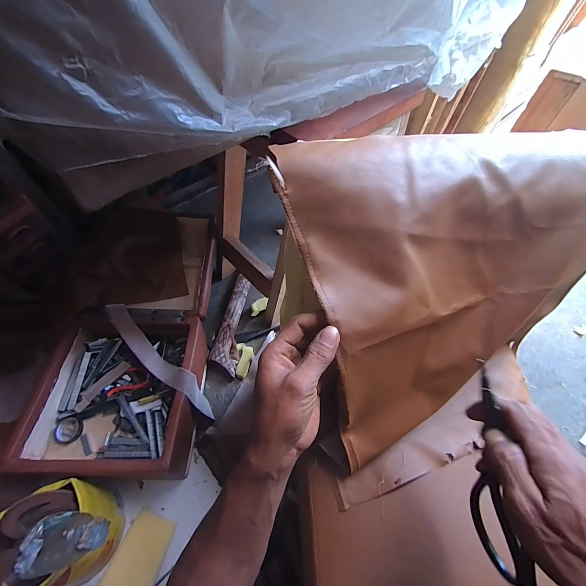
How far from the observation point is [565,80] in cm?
92.0

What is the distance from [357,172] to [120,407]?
2.002ft

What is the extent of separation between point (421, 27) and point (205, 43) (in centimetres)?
30.4

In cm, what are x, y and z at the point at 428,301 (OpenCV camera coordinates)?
(14.5, 0.9, 31.6)

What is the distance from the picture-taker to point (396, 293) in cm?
29.9

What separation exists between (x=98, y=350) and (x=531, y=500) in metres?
0.736

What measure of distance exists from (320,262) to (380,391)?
0.573 ft

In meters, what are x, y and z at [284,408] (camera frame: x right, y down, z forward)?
(-0.008, 0.099, 0.253)

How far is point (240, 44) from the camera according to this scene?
12.43 inches

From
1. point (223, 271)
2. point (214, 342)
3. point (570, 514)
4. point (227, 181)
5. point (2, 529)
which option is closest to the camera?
point (570, 514)

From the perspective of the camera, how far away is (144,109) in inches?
11.21

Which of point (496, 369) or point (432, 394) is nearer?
point (432, 394)

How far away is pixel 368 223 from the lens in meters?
0.296

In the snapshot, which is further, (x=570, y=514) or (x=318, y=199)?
(x=318, y=199)

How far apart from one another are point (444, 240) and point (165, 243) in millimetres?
618

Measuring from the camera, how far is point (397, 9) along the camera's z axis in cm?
34.6

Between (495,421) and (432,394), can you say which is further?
(432,394)

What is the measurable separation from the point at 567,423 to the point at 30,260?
130.0cm

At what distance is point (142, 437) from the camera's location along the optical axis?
22.32 inches

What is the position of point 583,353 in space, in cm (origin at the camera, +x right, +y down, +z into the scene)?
(77.2, 16.0, 79.0)

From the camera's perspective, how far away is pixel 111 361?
2.091ft

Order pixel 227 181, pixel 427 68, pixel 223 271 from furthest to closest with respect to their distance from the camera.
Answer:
pixel 223 271 → pixel 227 181 → pixel 427 68

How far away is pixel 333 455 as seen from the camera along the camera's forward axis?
380 mm
